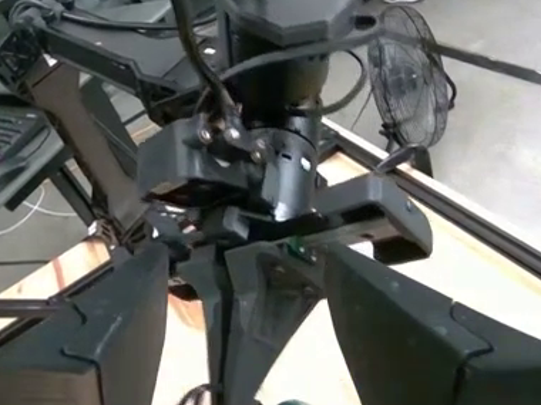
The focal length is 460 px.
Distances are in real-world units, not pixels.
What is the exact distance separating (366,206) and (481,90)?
2.185 m

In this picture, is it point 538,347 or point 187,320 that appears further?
point 187,320

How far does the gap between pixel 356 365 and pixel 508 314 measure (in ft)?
1.694

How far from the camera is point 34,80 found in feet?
1.472

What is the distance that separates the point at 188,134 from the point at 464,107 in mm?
2102

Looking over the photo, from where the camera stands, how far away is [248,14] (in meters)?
0.234

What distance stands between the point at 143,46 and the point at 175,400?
1.424 feet

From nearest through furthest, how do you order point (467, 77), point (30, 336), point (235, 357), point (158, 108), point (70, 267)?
point (30, 336) → point (235, 357) → point (158, 108) → point (70, 267) → point (467, 77)

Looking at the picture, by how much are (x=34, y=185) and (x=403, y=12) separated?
4.848 feet

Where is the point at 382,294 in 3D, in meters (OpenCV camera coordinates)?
(0.018, 0.015, 0.082)

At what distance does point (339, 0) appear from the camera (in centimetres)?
23.8

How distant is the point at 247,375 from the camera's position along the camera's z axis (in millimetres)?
226

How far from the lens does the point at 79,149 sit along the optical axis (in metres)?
0.546

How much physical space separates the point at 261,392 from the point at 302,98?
403mm

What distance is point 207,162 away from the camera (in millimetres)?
226

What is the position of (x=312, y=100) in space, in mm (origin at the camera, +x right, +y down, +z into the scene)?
(24, -61, 279)

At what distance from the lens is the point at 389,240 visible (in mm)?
226

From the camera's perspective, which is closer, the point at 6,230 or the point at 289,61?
the point at 289,61

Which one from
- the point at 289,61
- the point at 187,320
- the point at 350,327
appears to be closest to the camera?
the point at 350,327

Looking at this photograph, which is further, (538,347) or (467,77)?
(467,77)

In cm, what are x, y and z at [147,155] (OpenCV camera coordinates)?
(-6.6, -2.5, 23.8)

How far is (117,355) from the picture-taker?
0.210 feet

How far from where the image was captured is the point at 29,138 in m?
1.053
